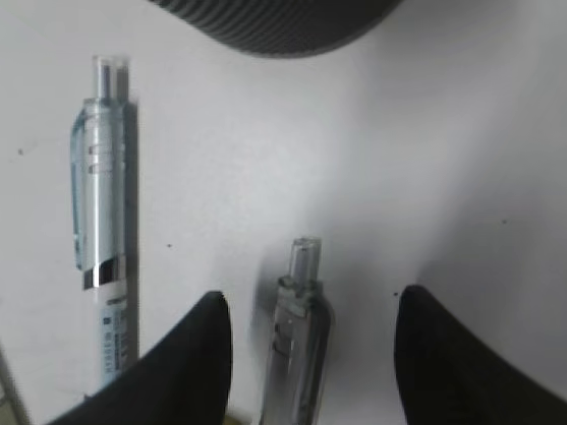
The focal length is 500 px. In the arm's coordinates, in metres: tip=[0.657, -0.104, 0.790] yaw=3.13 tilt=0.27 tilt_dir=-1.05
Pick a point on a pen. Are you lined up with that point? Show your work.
Pen: at (293, 356)
Going straight down, the gripper lands at: (315, 323)
Gap right in the picture: about -0.005 m
Gap up in the picture: about -0.008 m
Picture right, in the arm's axes = (cos(yaw), sin(yaw)) = (cos(3.13), sin(3.13)) = (-1.000, 0.012)
Picture up, in the arm's axes = (-sin(yaw), cos(yaw)) = (-0.012, -1.000)
Move = gap right * picture right + gap up * picture up = -0.005 * (-1.000, 0.012) + (-0.008) * (-0.012, -1.000) = (0.005, 0.008) m
Target = tip + move = (0.657, -0.104) + (0.005, 0.008) = (0.662, -0.096) m
Length of the move = sqrt(0.005^2 + 0.008^2) = 0.009 m
Lined up (within 0.02 m)? 0.009 < 0.02, so yes
